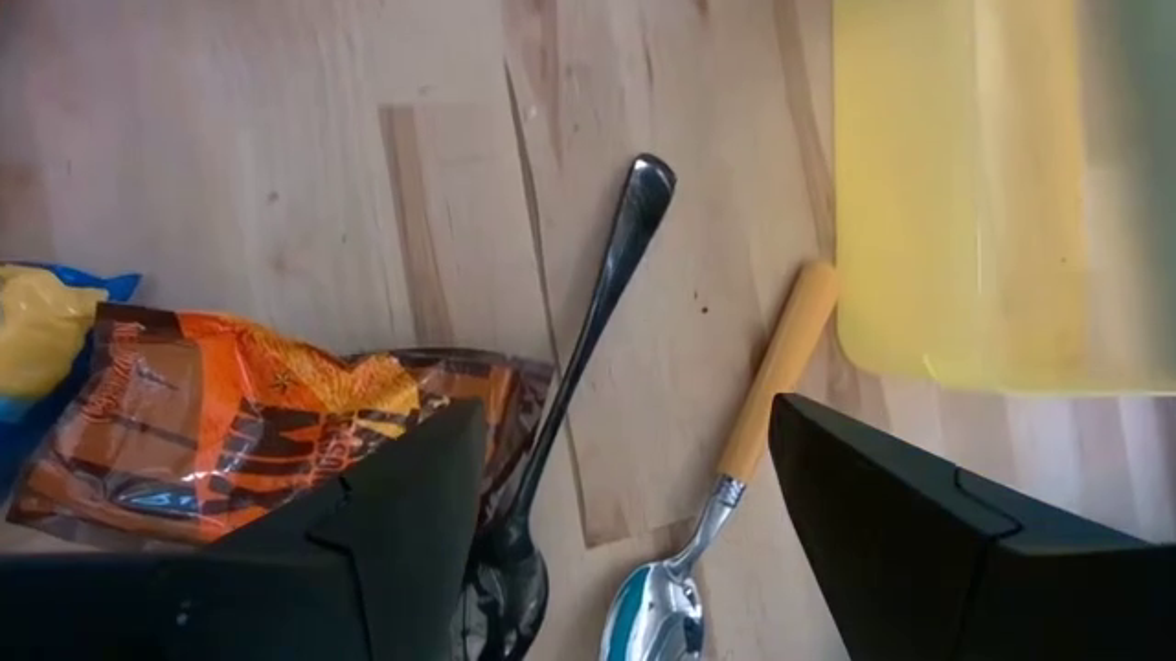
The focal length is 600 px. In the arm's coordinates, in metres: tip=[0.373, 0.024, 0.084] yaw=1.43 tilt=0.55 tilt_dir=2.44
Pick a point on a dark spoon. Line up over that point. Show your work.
Dark spoon: pixel (585, 347)
Where the gripper would land: (532, 411)
Offset right in the image ≈ 0.019 m
Offset up in the image ≈ 0.021 m
Image right, in the arm's axes = (cos(yaw), sin(yaw)) = (cos(1.43), sin(1.43)) = (0.140, 0.990)
Image up, in the arm's axes = (-sin(yaw), cos(yaw)) = (-0.990, 0.140)
Move = offset right * image right + offset up * image up = 0.019 * (0.140, 0.990) + 0.021 * (-0.990, 0.140) = (-0.018, 0.022) m
Target = tip + move = (0.373, 0.024) + (-0.018, 0.022) = (0.355, 0.046) m
Length of the move = sqrt((-0.018)^2 + 0.022^2) = 0.028 m
Lined up already (within 0.02 m)? 0.028 >= 0.02, so no
